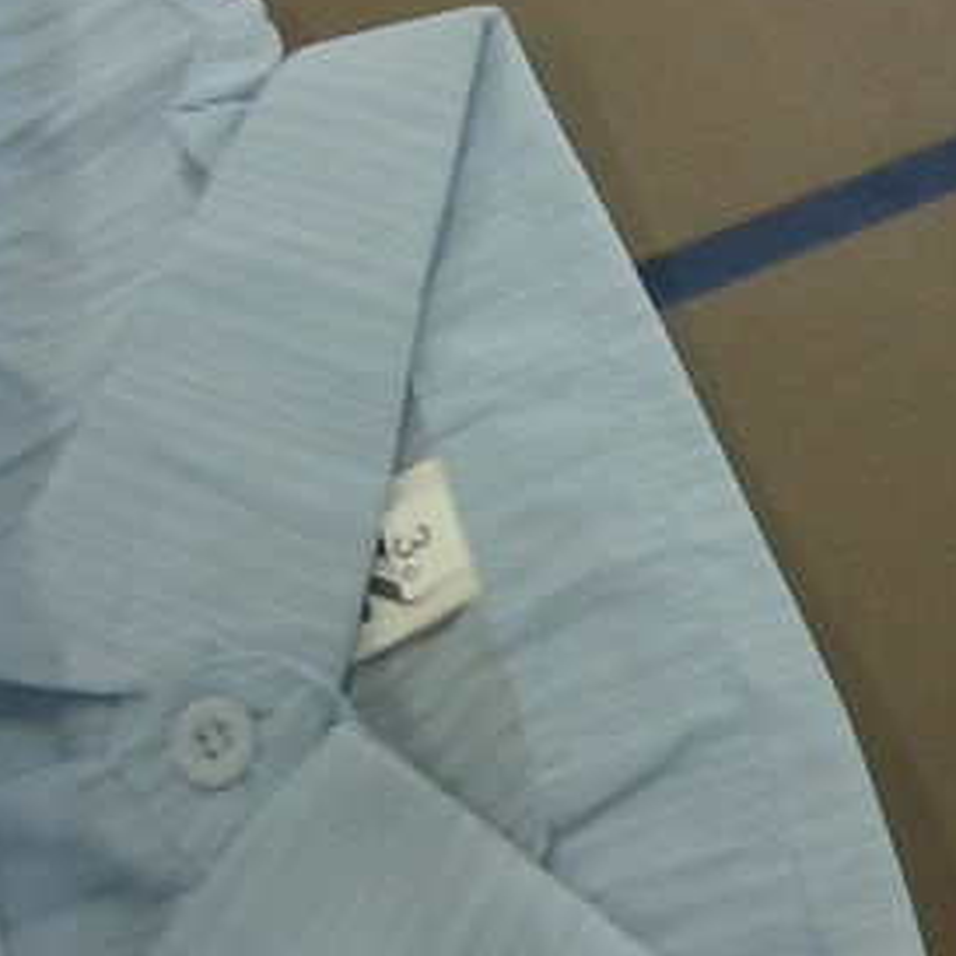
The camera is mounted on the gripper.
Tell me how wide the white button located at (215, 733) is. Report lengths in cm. Around 1.2 cm
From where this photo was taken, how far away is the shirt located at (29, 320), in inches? Around 11.1 in
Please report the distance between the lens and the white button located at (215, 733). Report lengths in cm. Around 23.2 cm
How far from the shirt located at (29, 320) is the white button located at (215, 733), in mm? Around 89 mm
